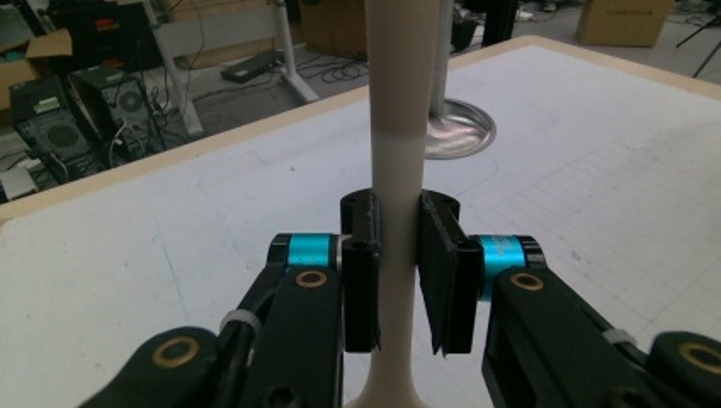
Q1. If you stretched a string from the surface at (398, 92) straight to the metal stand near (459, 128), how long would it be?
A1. around 38.7 centimeters

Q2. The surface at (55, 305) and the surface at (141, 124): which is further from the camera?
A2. the surface at (141, 124)

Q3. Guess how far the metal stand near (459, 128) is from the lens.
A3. around 44.4 centimeters

